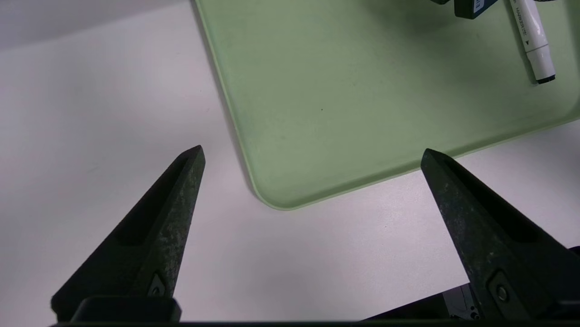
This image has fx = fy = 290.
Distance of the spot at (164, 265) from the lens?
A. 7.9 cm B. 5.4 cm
A
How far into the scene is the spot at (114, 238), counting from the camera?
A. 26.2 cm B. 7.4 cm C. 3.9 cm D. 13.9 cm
B
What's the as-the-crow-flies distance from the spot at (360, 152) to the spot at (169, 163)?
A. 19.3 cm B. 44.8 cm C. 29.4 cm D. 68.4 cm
A
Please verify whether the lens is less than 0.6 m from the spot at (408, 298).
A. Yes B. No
A
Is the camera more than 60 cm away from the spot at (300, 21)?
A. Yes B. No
B
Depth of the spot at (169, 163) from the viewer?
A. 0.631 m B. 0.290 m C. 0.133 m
B
